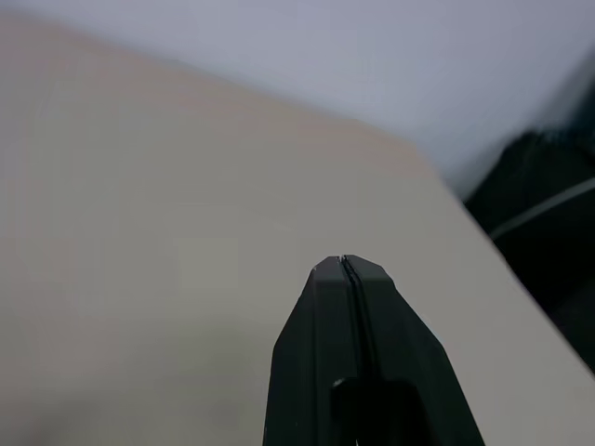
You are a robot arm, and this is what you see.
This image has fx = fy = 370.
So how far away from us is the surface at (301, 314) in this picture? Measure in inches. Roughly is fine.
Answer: 3 in
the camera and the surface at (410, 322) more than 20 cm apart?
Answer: No
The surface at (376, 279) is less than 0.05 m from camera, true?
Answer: No
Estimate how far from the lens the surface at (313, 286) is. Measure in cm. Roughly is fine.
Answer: 8 cm
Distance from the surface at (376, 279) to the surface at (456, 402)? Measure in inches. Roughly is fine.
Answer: 1 in
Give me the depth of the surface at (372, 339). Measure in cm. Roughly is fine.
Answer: 6 cm
